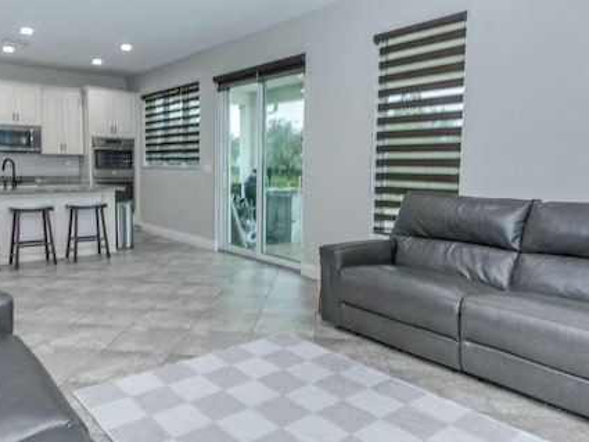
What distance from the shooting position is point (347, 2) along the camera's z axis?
14.5ft

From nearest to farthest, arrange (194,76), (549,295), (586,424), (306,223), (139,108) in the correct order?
1. (586,424)
2. (549,295)
3. (306,223)
4. (194,76)
5. (139,108)

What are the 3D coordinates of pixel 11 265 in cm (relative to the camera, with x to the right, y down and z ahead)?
(-339, 53, 524)

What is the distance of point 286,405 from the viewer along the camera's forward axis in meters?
2.41

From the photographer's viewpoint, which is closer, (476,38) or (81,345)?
(81,345)

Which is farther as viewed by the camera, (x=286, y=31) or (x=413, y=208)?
(x=286, y=31)

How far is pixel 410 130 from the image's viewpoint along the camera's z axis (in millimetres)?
4038

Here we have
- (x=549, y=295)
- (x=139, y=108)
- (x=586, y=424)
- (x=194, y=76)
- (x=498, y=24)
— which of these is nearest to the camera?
(x=586, y=424)

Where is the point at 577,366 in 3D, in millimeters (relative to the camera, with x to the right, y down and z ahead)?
(1333, 687, 2326)

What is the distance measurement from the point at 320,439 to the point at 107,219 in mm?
4870

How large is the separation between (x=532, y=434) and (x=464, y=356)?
0.56m

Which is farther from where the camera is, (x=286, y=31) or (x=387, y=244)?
(x=286, y=31)

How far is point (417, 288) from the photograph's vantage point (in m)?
2.97

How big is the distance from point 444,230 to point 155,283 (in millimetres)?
2833

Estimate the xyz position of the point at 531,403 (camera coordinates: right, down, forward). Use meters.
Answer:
(1.22, 0.95, 2.54)

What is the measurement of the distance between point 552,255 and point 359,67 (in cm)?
236

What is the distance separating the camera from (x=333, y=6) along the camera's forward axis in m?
4.54

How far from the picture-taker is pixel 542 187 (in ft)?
11.0

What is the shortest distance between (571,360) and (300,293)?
2452mm

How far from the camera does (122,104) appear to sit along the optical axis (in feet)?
25.8

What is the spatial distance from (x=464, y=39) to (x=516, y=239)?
161 centimetres

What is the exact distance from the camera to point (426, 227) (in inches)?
143

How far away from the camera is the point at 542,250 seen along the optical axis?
305 cm
